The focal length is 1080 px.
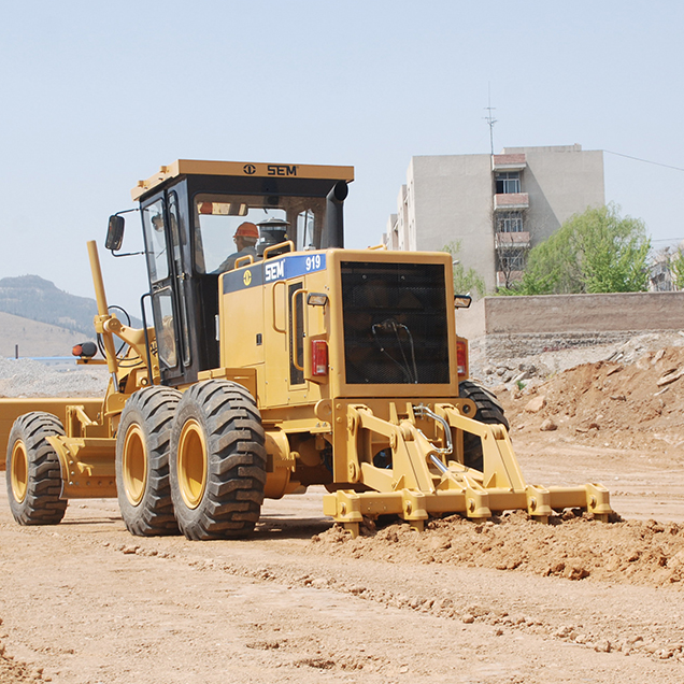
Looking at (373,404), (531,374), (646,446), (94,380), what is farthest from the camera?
(94,380)

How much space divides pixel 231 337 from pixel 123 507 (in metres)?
2.14

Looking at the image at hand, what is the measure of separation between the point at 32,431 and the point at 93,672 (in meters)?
9.08

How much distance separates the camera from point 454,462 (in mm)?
9211

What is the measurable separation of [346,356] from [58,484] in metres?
5.03

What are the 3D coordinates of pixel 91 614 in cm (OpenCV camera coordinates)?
(-141, 154, 613)

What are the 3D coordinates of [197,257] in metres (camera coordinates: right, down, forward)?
(-1.53, -0.89, 11.46)

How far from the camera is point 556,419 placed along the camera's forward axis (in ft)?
89.2

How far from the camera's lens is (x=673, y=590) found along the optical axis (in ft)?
21.6

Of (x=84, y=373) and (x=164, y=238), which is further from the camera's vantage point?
(x=84, y=373)

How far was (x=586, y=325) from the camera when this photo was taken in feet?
127

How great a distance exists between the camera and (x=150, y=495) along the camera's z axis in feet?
34.5

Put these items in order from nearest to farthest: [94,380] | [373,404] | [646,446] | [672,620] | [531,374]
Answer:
[672,620] < [373,404] < [646,446] < [531,374] < [94,380]

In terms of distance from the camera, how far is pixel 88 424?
13.6 meters

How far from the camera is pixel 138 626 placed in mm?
5768

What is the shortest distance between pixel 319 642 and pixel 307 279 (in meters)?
5.11

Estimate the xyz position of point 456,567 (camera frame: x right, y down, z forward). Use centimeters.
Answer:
(81, 159, 762)

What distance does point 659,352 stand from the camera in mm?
27639

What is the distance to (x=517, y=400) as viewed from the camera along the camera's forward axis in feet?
98.5

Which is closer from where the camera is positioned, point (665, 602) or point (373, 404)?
point (665, 602)

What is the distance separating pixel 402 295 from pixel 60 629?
17.0 feet

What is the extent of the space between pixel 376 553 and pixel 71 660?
3.49 meters

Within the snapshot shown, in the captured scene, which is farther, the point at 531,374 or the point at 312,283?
the point at 531,374
